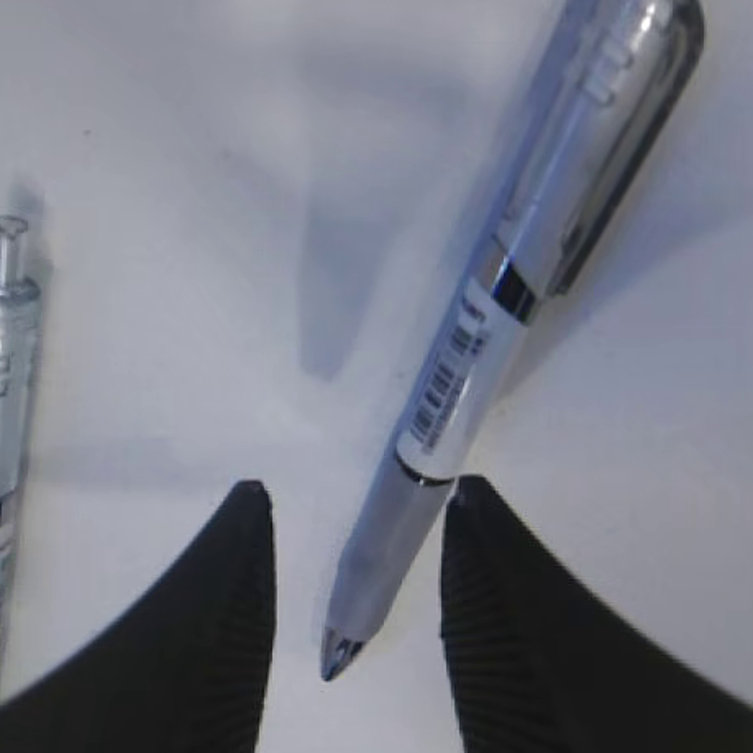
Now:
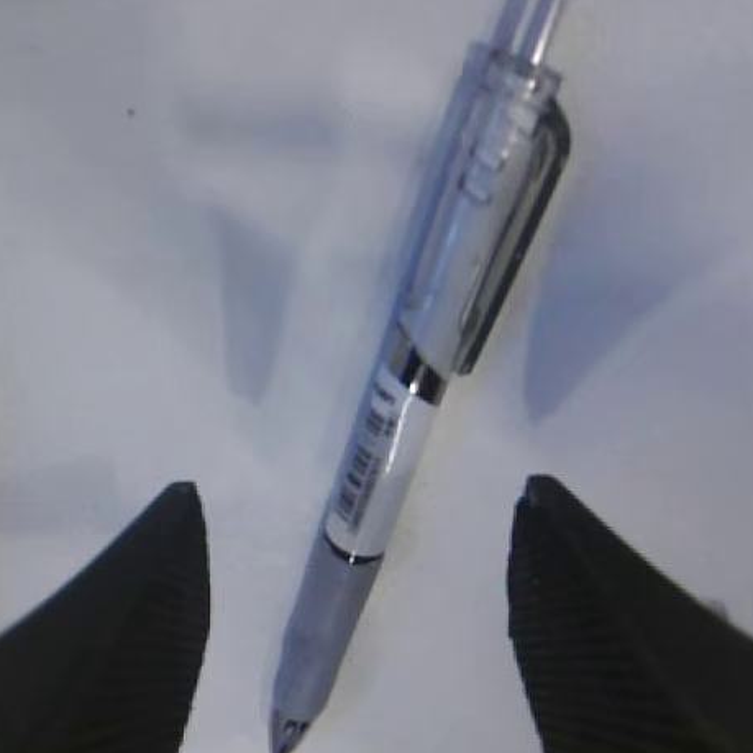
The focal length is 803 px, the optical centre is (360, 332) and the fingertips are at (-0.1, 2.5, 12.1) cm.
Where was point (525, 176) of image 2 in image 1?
[650, 78]
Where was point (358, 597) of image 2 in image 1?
[426, 518]
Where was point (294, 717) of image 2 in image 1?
[349, 636]
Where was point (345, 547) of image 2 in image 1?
[416, 468]
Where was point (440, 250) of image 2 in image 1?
[550, 155]
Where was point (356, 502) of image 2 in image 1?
[433, 423]
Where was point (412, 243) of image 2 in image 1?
[515, 149]
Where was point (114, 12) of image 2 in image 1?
out of view
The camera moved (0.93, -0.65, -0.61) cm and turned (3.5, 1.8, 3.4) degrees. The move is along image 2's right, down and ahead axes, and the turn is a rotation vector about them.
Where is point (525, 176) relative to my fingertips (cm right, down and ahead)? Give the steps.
In image 1: (650, 78)
Lens distortion: small
Without the rotation = (650, 78) rotated by (-3.5, -1.8, -3.4) degrees = (603, 118)
Disparity in x = 603 - 525 = 78 px
Pixels from centre = 603 - 360 = 243 px
Depth = (focal length * move right - pixels from centre * move ahead) / disparity = (803 * 0.93 - 243 * (-0.61)) / 78 = (746.79 - (-148.23)) / 78 = 895.02 / 78 = 11.5 cm
Right of the camera = (x - centre x) * depth / focal length = (525 - 360) * 11.5 / 803 = 2.4 cm
Down from the camera = (y - centre y) * depth / focal length = (176 - 332) * 11.5 / 803 = -2.2 cm
From the fingertips = (right, down, depth) - fingertips = (2.4, -2.2, 11.5) - (-0.1, 2.5, 12.1) = (2.5, -4.7, -0.6) cm
Would closing now pinch that exact spot? no
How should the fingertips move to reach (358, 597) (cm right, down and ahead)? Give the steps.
In image 1: (426, 518)
Lens distortion: small
Without the rotation = (426, 518) rotated by (-3.5, -1.8, -3.4) degrees = (414, 566)
Disparity in x = 414 - 358 = 56 px
Pixels from centre = 414 - 360 = 54 px
Depth = (focal length * move right - pixels from centre * move ahead) / disparity = (803 * 0.93 - 54 * (-0.61)) / 56 = (746.79 - (-32.94)) / 56 = 779.73 / 56 = 13.9 cm
Right of the camera = (x - centre x) * depth / focal length = (358 - 360) * 13.9 / 803 = 0.0 cm
Down from the camera = (y - centre y) * depth / focal length = (597 - 332) * 13.9 / 803 = 4.6 cm
From the fingertips = (right, down, depth) - fingertips = (0.0, 4.6, 13.9) - (-0.1, 2.5, 12.1) = (0.1, 2.1, 1.8) cm
Would closing now pinch that exact spot? no
